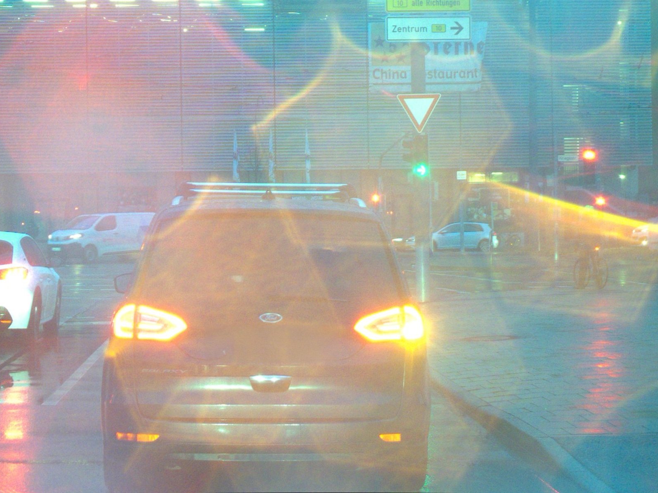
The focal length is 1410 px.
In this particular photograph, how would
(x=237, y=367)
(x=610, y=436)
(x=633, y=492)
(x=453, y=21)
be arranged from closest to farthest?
(x=237, y=367) < (x=633, y=492) < (x=610, y=436) < (x=453, y=21)

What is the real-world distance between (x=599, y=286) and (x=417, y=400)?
24.7 m

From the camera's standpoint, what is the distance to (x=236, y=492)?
7.05 m

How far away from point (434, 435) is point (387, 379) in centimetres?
37

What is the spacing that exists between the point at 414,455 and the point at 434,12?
66.7 feet

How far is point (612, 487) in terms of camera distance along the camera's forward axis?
28.3 ft

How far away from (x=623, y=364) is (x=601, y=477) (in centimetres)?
566

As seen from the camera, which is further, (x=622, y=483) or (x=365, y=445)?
(x=622, y=483)

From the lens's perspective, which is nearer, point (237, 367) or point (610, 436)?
point (237, 367)

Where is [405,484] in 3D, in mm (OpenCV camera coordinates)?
(386, 1204, 7165)

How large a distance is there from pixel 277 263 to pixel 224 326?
1.36ft

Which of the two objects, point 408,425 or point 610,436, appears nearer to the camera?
point 408,425

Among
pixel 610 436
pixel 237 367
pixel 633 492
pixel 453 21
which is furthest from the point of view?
pixel 453 21

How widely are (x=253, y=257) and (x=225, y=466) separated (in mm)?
1056

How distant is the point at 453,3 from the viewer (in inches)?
1050

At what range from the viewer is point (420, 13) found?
26679 mm

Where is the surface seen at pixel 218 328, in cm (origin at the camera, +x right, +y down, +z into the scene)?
(-56, 41, 717)

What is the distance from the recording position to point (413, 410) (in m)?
7.21

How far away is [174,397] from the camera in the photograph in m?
7.10

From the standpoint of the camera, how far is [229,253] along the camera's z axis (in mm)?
7160

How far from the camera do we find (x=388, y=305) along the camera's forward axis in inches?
282

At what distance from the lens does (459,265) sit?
7.22 metres

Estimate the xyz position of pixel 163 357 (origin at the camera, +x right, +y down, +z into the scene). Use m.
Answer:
(-0.84, 0.56, 7.15)
